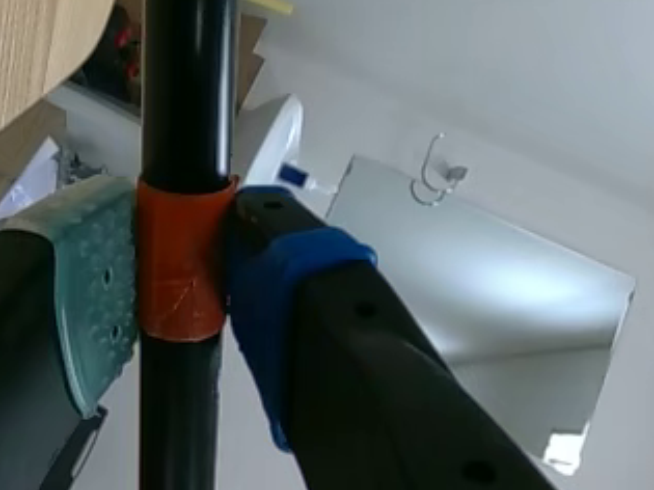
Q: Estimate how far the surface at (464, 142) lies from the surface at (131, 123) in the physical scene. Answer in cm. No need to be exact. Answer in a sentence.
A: The straight-line distance between the surface at (131, 123) and the surface at (464, 142) is 100 centimetres.
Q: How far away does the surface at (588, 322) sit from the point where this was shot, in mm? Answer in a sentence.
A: The camera sees the surface at (588, 322) at a depth of 2423 millimetres.
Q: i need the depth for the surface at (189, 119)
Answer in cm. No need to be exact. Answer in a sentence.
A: The surface at (189, 119) lies at roughly 10 centimetres from the camera.
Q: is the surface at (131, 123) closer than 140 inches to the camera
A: Yes
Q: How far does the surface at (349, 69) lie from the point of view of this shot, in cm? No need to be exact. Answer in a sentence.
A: The z-distance from the camera to the surface at (349, 69) is 244 centimetres.
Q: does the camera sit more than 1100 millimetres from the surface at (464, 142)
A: Yes
